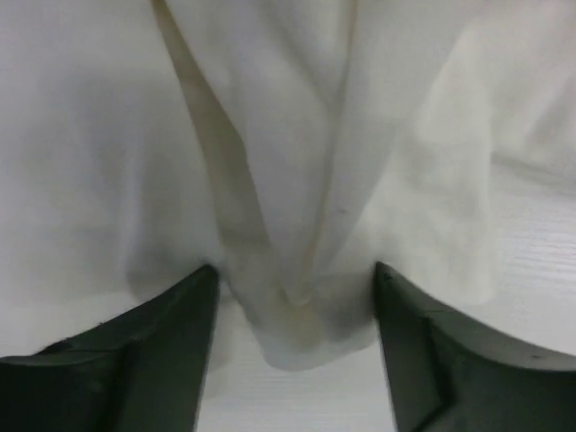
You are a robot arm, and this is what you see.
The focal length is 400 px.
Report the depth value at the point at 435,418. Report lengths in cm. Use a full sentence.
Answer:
The point at 435,418 has a depth from the camera of 6.6 cm.
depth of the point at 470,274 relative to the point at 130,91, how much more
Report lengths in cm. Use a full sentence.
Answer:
Behind the point at 130,91, at a greater camera distance, sits the point at 470,274, by 2.9 cm.
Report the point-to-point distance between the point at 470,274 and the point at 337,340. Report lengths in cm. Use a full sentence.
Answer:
The Euclidean distance from the point at 470,274 to the point at 337,340 measures 5.7 cm.
